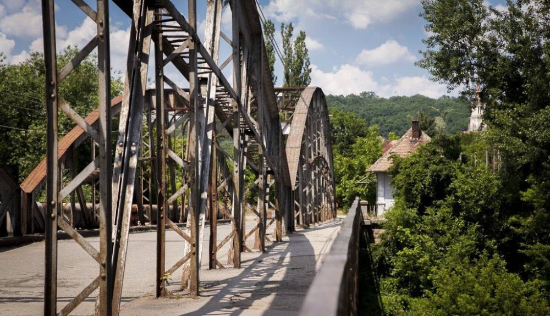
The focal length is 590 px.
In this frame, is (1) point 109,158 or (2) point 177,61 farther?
(2) point 177,61

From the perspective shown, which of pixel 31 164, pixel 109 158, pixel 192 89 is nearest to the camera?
pixel 109 158

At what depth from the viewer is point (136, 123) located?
6535mm

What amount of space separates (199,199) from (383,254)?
1937 cm

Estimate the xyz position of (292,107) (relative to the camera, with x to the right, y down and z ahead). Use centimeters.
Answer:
(94, -265, 3067)

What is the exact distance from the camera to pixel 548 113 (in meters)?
17.9

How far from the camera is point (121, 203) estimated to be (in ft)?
20.1

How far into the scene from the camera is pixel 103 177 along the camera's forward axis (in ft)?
17.7

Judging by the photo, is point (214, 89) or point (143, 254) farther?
point (143, 254)

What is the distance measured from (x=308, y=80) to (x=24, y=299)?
48.9 m

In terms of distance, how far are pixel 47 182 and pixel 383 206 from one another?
41928 mm

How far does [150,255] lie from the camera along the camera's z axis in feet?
51.8

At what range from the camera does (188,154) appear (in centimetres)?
855

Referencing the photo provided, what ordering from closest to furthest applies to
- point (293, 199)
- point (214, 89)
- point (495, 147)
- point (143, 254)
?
point (214, 89) → point (143, 254) → point (495, 147) → point (293, 199)

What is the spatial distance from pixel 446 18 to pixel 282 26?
35194 mm

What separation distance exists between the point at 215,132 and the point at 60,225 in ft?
21.2

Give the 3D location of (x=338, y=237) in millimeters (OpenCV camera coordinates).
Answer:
(415, 521, 3830)

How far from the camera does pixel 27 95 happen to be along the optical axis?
128ft

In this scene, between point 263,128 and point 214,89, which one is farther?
point 263,128

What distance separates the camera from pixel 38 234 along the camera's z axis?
1964 cm

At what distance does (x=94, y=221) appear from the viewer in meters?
24.4

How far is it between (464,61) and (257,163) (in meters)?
9.11

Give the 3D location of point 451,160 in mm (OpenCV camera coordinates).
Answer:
(8358, 104, 27781)
